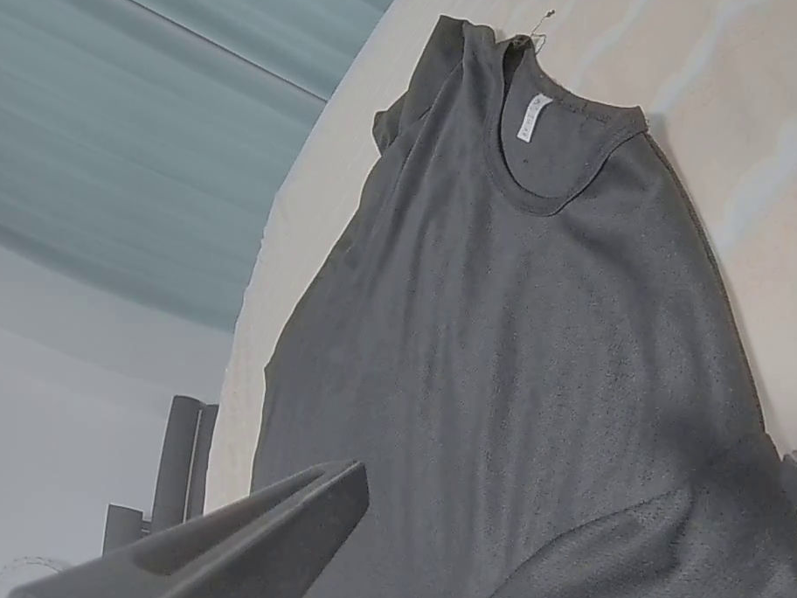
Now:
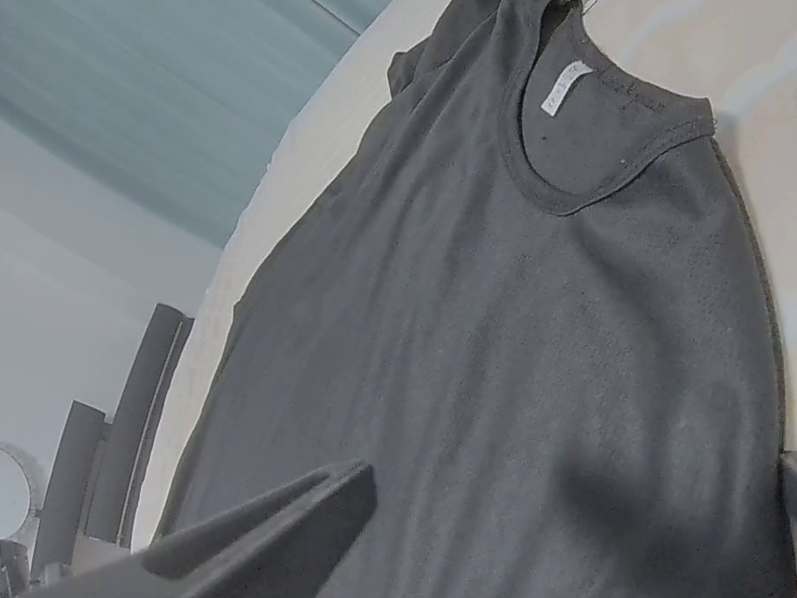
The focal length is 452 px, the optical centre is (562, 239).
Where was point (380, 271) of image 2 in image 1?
[408, 297]
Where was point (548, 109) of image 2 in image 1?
[523, 137]
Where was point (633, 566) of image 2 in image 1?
[649, 435]
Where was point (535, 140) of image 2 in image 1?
[518, 163]
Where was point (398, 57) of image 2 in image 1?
[380, 116]
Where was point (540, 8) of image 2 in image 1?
[499, 54]
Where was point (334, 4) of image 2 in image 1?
[296, 76]
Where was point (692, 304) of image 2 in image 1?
[653, 250]
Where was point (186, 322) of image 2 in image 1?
[206, 408]
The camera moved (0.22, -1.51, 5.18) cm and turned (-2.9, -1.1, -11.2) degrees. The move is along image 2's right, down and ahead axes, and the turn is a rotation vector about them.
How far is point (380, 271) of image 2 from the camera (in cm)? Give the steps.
In image 1: (408, 297)
Lens distortion: too large to triangulate
Depth: about 26.1 cm
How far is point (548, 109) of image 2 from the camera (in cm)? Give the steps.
In image 1: (523, 137)
Lens distortion: small
Corrected for the turn = (523, 137) rotated by (2.9, 1.1, 11.2) degrees = (554, 108)
Disparity in x = 554 - 548 = 6 px, too small to triangulate
Depth: about 22.3 cm
